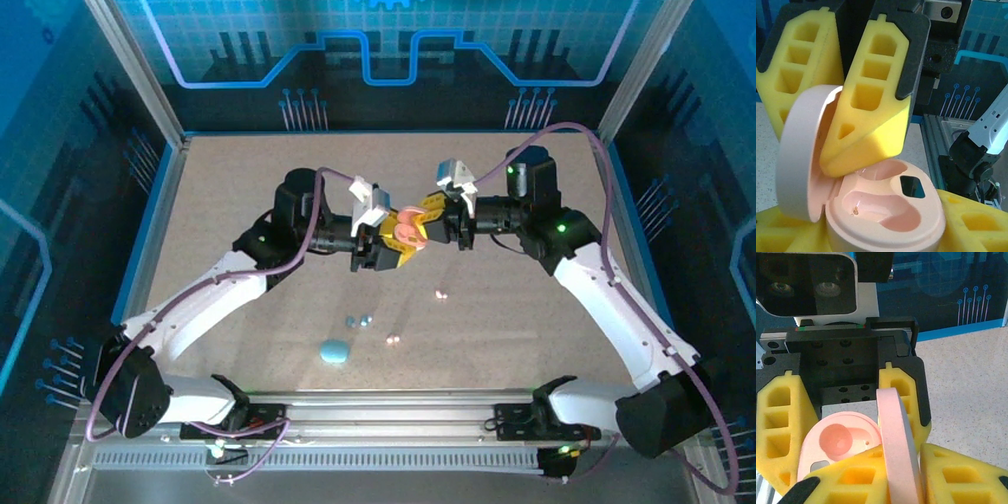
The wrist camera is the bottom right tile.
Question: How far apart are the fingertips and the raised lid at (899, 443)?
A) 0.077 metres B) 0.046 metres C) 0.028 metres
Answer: C)

